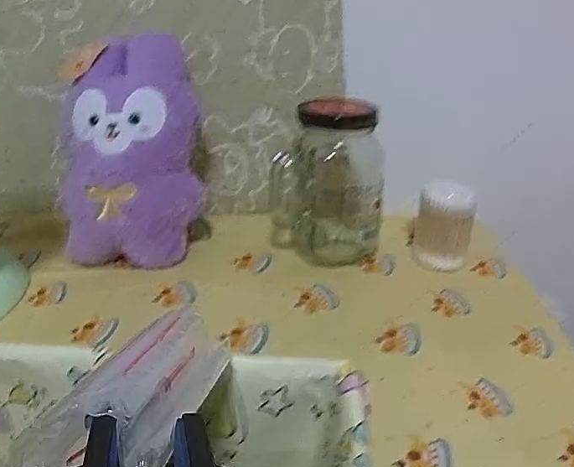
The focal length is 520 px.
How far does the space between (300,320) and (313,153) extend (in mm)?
141

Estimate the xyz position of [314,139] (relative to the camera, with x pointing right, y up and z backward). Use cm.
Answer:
(2.5, 7.9, -43.5)

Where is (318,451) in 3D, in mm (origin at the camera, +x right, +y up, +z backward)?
(17, -93, -212)

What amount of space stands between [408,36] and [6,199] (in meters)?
0.49

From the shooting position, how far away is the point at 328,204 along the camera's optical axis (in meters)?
0.45

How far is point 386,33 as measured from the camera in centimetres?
50.3

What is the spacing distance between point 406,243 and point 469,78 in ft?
0.65

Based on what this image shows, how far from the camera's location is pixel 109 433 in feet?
0.32

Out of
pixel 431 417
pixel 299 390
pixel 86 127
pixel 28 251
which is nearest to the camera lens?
pixel 299 390

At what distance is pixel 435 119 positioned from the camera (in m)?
0.55

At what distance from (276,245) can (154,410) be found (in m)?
0.39

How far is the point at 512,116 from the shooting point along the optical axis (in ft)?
1.80

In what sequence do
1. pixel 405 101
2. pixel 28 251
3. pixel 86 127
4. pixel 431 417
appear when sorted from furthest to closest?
pixel 405 101
pixel 28 251
pixel 86 127
pixel 431 417

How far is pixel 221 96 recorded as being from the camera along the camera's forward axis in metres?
0.52

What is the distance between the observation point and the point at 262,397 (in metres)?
0.21

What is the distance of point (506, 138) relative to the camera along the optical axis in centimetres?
56.0

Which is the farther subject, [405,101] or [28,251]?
[405,101]

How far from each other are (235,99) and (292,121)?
63 millimetres

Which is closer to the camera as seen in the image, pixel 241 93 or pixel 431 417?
pixel 431 417

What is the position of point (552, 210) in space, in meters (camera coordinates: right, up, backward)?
(0.346, 0.038, -0.602)

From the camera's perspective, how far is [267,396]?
209mm

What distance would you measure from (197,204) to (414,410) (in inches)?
10.47

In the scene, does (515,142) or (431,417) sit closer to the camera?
(431,417)
